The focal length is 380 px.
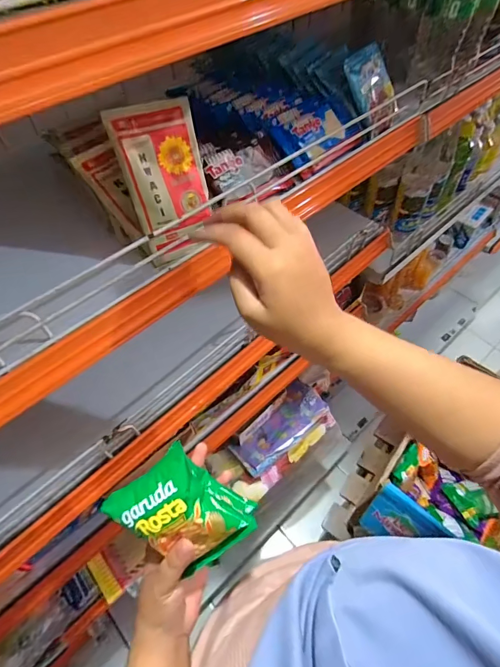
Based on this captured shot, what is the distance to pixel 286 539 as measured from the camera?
4.224ft

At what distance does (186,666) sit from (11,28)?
47.9 centimetres

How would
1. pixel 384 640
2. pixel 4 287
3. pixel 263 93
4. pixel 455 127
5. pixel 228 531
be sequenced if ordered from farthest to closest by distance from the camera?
1. pixel 455 127
2. pixel 263 93
3. pixel 4 287
4. pixel 228 531
5. pixel 384 640

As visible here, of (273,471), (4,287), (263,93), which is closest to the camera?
(4,287)

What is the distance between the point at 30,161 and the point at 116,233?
11.43 inches

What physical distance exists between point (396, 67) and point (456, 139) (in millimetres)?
223

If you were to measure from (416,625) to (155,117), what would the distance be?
401mm

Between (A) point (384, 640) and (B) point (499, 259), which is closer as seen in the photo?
(A) point (384, 640)

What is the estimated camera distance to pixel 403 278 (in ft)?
3.819

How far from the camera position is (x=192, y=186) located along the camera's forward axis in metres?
0.363

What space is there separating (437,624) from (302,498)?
1.151 meters

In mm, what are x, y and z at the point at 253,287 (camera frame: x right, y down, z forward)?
(3, -37, 308)

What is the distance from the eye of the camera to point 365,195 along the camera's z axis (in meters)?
0.781

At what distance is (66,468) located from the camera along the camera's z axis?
0.431 metres

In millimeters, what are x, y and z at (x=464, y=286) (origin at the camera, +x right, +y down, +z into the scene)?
(890, -197, 1586)

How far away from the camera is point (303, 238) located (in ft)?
1.022

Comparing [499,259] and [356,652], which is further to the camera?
[499,259]

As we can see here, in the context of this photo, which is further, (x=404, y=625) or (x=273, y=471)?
(x=273, y=471)

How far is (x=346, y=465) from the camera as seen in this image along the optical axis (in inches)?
50.57

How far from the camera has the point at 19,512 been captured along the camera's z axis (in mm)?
415

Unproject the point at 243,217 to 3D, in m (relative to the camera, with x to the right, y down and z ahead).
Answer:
(-0.005, -0.091, 0.302)

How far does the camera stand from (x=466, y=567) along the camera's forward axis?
21.5 centimetres

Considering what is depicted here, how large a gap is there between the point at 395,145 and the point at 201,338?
379 millimetres
